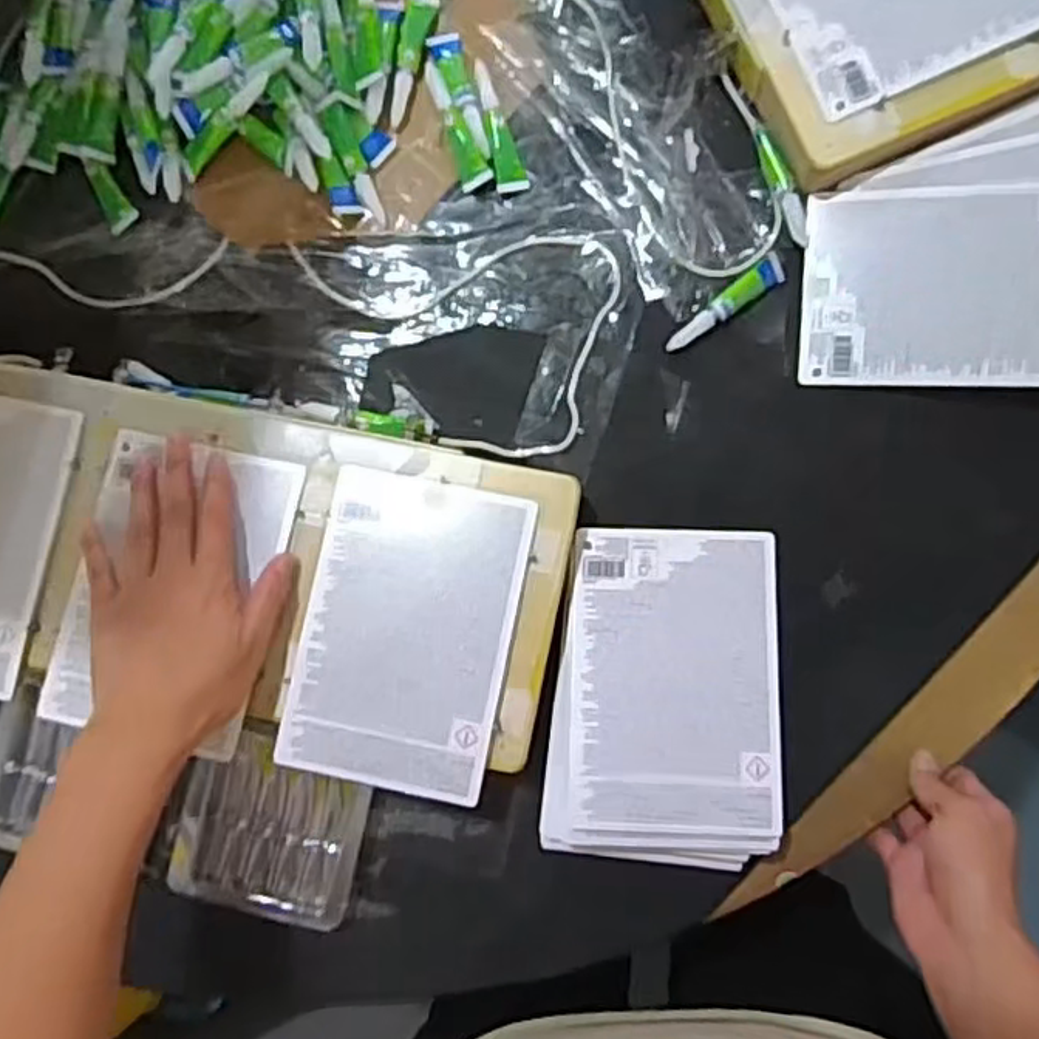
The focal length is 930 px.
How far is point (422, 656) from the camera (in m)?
0.511
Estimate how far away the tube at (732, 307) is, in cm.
55.7
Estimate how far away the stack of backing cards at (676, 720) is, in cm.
52.6
